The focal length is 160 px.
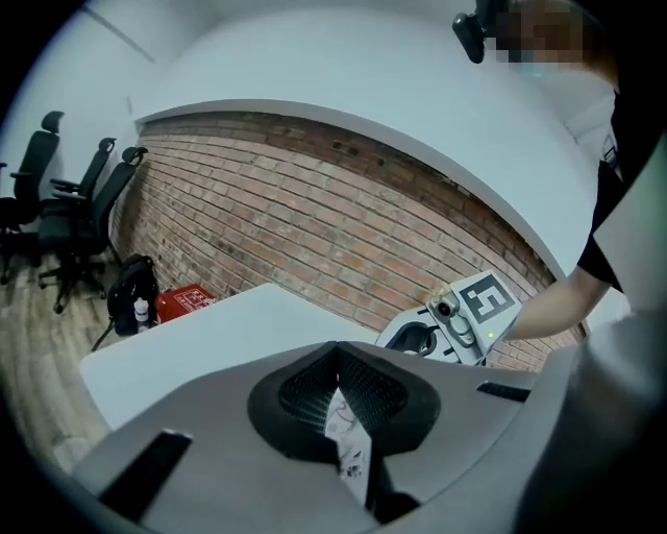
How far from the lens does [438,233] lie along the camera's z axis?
547mm

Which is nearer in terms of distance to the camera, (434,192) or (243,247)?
(434,192)

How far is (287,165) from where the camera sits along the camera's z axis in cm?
57.4

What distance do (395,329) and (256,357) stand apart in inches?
9.89

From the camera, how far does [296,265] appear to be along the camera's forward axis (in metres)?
0.60

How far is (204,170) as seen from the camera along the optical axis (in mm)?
607

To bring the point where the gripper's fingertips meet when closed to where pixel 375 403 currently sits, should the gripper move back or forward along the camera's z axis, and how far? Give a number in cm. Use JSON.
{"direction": "back", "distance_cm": 4.5}

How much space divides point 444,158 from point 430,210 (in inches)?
7.91

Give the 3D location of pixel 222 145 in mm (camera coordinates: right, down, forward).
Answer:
(-573, -618, 587)

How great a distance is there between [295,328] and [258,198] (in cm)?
53.3

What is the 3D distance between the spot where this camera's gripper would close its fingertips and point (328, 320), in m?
0.44

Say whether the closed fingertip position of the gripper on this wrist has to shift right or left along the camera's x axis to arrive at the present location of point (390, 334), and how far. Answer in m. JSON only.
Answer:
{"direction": "right", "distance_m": 0.067}

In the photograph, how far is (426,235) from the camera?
1.813 ft

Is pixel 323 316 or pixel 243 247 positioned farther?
pixel 243 247

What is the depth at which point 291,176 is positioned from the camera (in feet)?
1.89

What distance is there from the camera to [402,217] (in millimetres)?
556

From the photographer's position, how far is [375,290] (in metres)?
0.58

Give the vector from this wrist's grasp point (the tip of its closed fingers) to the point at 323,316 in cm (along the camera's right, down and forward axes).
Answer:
(-4.6, 12.8, 43.5)

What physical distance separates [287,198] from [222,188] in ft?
1.16

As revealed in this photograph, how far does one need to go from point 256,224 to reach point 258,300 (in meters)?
0.33

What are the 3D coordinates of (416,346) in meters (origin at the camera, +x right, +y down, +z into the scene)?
(0.118, 0.117, 0.197)

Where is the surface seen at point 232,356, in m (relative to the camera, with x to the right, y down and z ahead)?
(-0.180, 0.161, 0.228)

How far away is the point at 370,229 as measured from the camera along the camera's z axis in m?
0.57

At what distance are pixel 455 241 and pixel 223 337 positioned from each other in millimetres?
800
